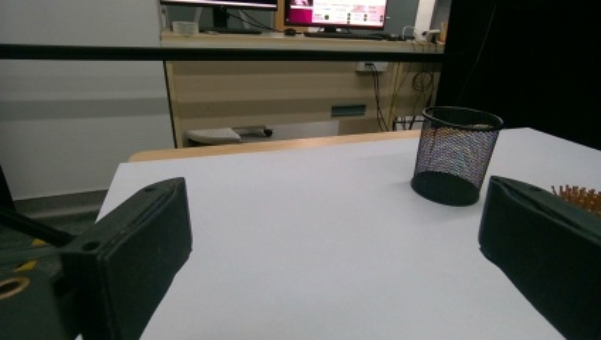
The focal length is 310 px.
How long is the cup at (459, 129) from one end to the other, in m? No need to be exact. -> 0.12 m.
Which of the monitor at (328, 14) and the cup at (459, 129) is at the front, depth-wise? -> The cup.
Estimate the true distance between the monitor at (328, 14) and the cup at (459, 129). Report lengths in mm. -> 1657 mm.
